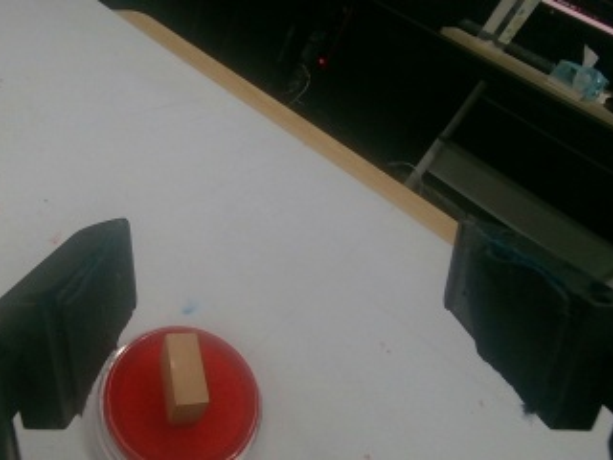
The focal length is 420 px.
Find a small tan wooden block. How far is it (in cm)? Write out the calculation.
Position in the image: (182, 376)
Endpoints: (181, 332), (188, 421)
Size in pixels = sqrt((188 - 181)^2 + (421 - 332)^2) = 89 px
Physical size ≈ 3.9 cm
Distance = focal length * physical size / size in pixels = 420 * 3.9 / 89 = 18.4 cm
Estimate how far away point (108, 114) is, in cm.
38.4
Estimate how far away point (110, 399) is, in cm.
18.8
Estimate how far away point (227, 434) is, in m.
0.193
